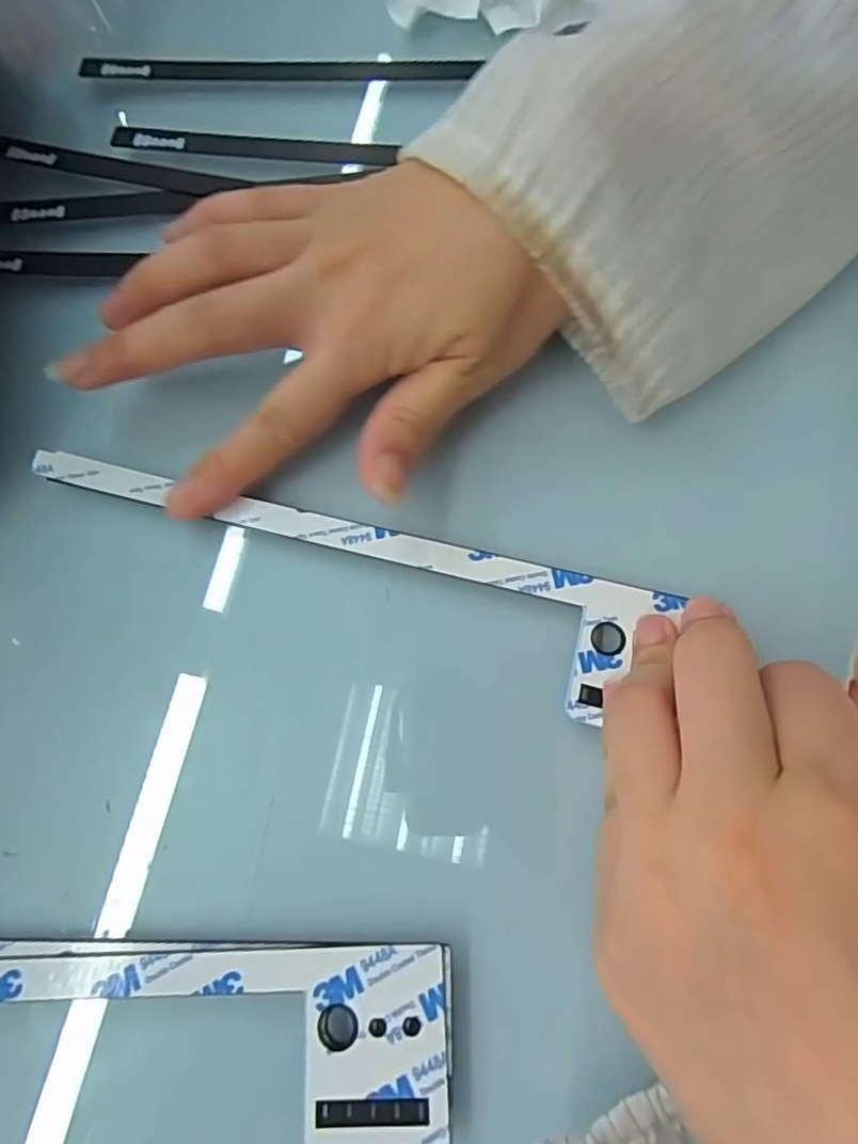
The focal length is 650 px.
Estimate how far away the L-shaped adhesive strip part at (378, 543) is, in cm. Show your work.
Endpoints: (32, 469), (675, 617)
Physical size ≈ 21.3 cm
Apparent size = √((675 − 32)² + (617 − 469)²) = 660 px
Depth = focal length × physical size ÷ apparent size = 650 × 21.3 ÷ 660 = 21.0 cm
